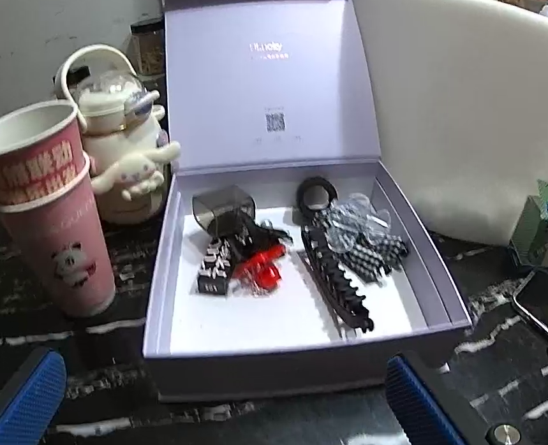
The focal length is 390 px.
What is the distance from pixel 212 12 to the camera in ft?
1.33

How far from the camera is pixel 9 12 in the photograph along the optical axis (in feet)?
1.43

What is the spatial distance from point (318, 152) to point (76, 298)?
278 mm

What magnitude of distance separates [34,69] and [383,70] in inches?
20.18

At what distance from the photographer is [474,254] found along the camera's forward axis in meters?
0.38

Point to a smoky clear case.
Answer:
(223, 210)

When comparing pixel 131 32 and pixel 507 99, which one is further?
pixel 131 32

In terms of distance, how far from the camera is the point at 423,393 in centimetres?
8.9

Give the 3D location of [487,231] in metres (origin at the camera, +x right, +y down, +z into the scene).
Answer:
(0.233, 0.007, 0.381)

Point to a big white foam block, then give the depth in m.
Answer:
(478, 113), 0.334 m

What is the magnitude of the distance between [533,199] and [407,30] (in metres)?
0.21

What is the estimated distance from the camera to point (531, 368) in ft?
0.88

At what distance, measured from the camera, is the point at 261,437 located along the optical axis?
0.24 metres

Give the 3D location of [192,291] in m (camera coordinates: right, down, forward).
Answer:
(-0.072, 0.062, 0.340)

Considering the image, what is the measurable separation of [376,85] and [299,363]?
0.31 meters

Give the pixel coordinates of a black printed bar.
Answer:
(214,269)

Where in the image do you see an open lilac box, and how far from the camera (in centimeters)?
[439,273], 29.1 centimeters

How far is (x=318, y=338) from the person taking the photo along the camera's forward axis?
0.990ft

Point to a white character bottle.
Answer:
[121,145]

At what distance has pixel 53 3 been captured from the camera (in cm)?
45.8

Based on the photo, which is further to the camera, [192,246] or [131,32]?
[131,32]

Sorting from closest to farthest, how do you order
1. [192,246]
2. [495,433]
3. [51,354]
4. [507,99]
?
[495,433] → [51,354] → [507,99] → [192,246]

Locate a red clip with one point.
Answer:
[263,269]
